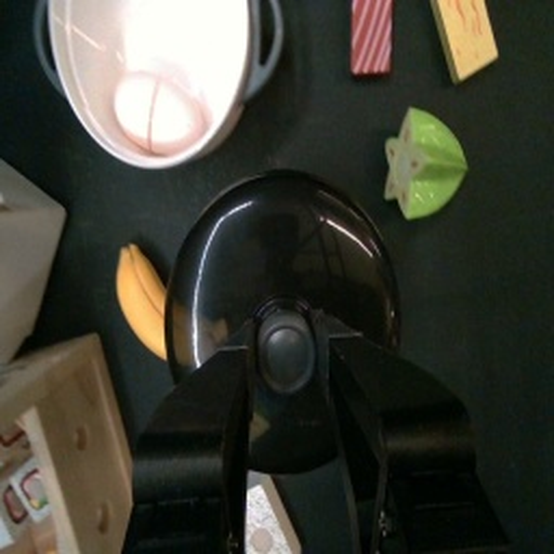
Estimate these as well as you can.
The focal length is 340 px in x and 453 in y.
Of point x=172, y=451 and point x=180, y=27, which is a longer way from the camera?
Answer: point x=180, y=27
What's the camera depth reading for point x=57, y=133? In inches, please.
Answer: 10.4 inches
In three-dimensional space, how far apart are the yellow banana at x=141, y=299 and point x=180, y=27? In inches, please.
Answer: 5.7 inches
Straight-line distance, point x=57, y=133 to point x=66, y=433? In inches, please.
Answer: 6.8 inches
